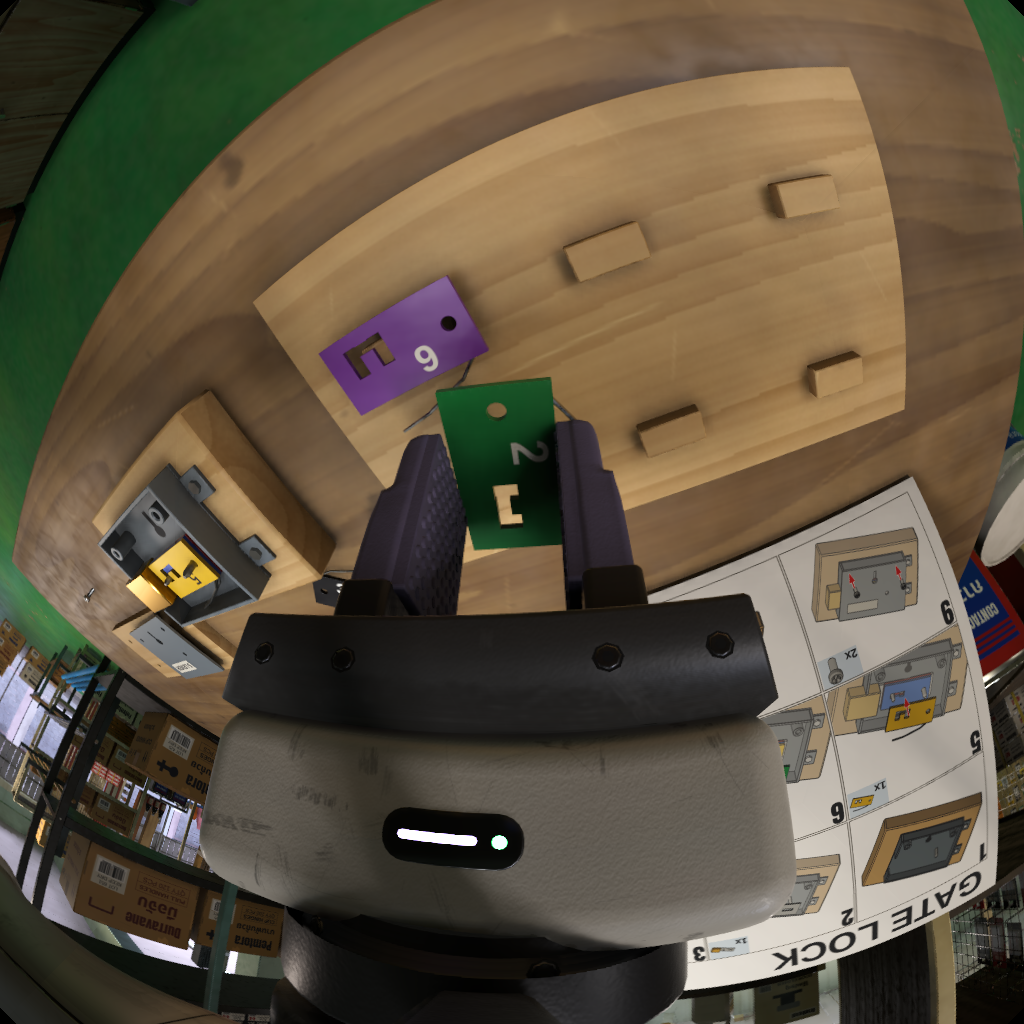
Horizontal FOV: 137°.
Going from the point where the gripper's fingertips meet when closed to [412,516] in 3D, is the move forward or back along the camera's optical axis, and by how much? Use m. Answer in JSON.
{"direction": "back", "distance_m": 0.034}

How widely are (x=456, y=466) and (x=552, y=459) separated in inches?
1.14

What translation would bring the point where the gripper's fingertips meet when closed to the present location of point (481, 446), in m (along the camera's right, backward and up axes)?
(-0.007, 0.006, 0.008)

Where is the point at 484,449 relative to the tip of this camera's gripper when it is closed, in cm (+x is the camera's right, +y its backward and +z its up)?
(-0.7, 0.6, 0.7)

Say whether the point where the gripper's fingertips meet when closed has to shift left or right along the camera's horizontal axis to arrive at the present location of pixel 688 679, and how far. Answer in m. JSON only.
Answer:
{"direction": "right", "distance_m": 0.027}

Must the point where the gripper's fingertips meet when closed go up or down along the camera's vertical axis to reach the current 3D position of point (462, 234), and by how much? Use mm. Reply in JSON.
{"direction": "up", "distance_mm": 88}

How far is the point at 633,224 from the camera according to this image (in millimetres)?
119

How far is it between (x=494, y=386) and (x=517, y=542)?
0.057 m

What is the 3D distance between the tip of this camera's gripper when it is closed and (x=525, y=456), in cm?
0.9

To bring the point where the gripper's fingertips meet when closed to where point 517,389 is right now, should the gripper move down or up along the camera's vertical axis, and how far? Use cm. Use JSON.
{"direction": "up", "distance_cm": 2.2}

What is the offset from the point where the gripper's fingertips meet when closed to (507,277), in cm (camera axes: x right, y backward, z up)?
(0.0, -1.0, 7.4)

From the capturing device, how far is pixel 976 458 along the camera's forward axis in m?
0.174

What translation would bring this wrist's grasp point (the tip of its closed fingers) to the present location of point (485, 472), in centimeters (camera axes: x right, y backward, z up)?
(-0.7, 0.1, 0.1)

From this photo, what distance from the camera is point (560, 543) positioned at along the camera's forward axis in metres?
0.147

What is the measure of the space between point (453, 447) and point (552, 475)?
0.102ft

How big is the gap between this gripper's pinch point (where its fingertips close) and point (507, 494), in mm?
63

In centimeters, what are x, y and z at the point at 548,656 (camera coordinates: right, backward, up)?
(0.5, -6.2, -2.2)

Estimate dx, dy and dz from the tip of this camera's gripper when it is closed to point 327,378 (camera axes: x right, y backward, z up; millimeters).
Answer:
(-78, -37, 47)

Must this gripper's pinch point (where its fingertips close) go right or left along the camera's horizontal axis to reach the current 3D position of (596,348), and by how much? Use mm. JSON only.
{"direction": "right", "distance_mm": 34}

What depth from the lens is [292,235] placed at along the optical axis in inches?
5.33
